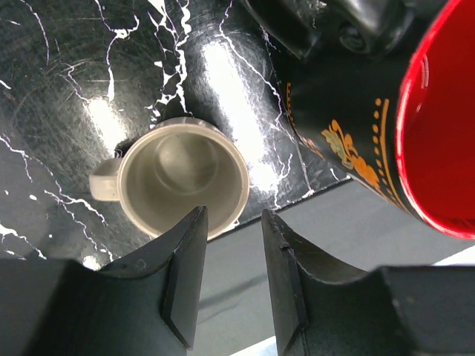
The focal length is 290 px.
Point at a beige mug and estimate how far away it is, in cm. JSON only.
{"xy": [183, 166], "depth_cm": 19.9}
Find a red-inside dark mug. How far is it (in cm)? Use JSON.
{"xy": [390, 118], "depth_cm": 9.3}
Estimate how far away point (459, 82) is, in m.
0.152
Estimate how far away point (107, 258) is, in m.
0.213
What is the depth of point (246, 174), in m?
0.151
